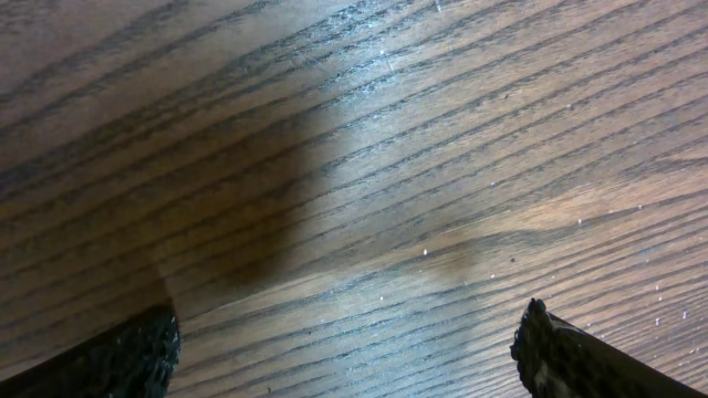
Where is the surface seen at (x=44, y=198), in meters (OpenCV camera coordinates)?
(-0.074, 0.000, 0.085)

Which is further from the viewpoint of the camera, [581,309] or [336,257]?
[581,309]

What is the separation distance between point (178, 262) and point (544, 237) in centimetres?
11.2

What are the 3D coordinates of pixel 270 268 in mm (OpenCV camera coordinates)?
(-24, 19, 101)

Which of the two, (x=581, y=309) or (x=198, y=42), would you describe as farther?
(x=581, y=309)

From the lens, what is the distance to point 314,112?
9.3 cm

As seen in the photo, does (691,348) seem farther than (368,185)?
Yes

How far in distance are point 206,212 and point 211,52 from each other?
0.040 metres

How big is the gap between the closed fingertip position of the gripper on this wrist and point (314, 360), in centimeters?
2.5

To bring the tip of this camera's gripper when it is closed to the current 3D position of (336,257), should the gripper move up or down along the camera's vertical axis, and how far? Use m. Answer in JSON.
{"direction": "up", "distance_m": 0.017}

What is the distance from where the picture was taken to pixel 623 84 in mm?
110

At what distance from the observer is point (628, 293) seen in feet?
0.433

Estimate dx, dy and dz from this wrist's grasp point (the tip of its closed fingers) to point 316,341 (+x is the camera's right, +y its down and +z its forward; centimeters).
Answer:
(-1.1, 0.9, 1.4)

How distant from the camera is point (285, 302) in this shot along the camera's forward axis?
0.104 meters

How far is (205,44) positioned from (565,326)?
106 mm

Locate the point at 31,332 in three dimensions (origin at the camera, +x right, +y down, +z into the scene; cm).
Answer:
(-8.3, 3.4, 9.1)

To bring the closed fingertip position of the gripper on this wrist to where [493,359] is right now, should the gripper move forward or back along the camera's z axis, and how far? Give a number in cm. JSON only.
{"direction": "forward", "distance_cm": 3.1}

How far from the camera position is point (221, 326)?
102 mm

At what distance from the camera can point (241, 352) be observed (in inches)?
4.14

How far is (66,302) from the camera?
0.092 m

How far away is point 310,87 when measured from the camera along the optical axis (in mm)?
92

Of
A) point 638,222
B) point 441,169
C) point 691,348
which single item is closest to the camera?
point 441,169

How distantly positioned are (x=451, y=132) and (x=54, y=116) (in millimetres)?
99

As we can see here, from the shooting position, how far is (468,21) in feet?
0.315

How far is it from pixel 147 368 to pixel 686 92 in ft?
0.578

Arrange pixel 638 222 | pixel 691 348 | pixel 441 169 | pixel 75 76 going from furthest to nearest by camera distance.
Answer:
pixel 691 348
pixel 638 222
pixel 441 169
pixel 75 76

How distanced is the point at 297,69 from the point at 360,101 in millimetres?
18
